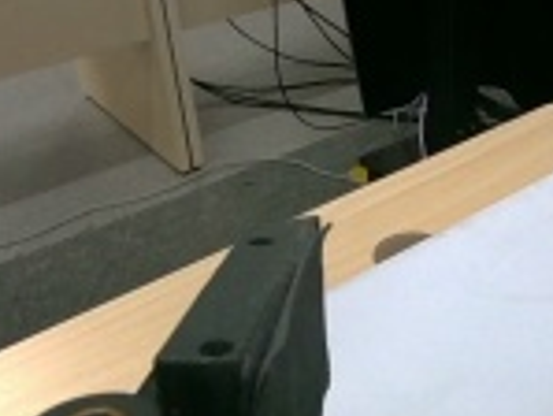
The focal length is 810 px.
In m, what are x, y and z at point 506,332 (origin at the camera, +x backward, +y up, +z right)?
(-0.413, -0.066, 0.122)

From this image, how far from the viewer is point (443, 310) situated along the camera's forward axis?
43.5 centimetres

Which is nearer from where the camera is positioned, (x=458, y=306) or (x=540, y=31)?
(x=458, y=306)

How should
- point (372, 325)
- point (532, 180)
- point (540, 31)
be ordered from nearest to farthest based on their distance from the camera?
1. point (372, 325)
2. point (532, 180)
3. point (540, 31)

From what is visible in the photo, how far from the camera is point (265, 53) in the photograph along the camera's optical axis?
7.998ft

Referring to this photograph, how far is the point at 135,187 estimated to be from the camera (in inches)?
74.92

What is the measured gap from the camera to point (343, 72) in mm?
2312

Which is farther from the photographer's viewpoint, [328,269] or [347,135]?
[347,135]

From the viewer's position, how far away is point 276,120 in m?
2.109

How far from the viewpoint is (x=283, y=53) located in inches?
94.43

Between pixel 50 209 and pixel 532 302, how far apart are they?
156.3 cm

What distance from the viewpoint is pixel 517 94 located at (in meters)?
1.619

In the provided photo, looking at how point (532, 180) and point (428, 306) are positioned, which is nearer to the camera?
point (428, 306)

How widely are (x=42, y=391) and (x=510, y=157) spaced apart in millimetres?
359

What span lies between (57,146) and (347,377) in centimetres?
181.1

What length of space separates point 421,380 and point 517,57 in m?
1.311

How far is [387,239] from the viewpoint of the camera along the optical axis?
52.8 cm

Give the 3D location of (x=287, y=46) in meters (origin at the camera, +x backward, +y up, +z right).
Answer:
(-2.404, 0.471, 0.043)

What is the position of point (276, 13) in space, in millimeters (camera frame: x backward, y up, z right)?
(-2386, 563, 11)

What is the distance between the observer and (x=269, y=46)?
2.452 meters

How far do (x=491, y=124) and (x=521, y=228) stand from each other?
4.349ft

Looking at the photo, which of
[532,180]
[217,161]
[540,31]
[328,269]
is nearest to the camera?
[328,269]

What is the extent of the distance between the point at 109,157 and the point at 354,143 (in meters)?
0.581
